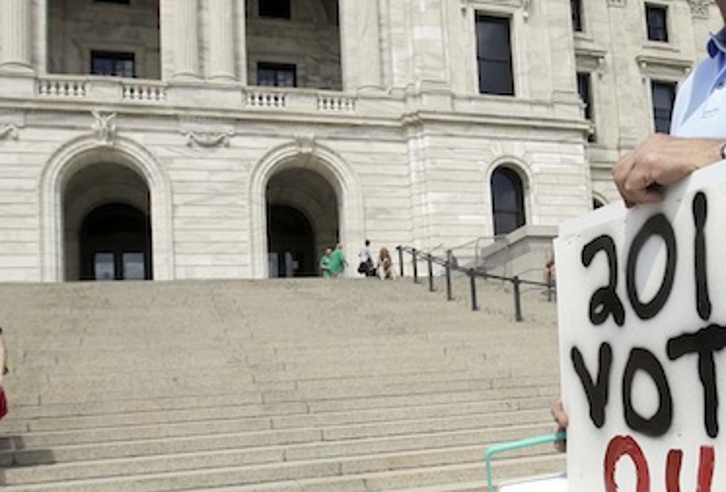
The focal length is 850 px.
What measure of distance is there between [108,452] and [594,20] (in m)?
31.5

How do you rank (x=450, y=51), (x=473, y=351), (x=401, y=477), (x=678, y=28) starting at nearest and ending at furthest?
(x=401, y=477)
(x=473, y=351)
(x=450, y=51)
(x=678, y=28)

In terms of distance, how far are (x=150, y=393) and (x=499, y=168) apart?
19.6m

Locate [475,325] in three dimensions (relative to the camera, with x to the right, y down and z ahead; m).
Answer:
(2.10, 1.48, 15.67)

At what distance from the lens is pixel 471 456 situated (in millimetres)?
8978

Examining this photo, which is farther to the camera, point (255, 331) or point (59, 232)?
point (59, 232)

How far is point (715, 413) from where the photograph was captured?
1489 millimetres

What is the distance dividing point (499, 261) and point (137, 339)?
42.9 ft

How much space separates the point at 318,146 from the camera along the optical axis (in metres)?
26.6

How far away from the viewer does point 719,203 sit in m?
1.48

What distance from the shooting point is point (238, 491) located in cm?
775

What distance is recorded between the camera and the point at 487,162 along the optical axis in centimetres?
2767

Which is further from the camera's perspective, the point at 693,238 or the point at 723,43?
the point at 723,43

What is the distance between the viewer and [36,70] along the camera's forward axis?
965 inches

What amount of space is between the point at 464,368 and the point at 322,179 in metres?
17.4

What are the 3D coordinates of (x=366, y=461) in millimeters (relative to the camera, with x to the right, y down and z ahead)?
(45, 2172, 8516)

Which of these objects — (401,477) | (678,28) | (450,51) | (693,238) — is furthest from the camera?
(678,28)

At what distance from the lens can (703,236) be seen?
1.51m

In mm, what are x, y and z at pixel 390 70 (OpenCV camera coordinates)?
(930, -5843, 28269)

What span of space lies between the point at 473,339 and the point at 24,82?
16.4m

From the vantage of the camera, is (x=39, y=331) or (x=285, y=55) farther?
(x=285, y=55)

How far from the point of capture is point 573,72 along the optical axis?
1167 inches

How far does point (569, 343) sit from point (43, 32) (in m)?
26.1
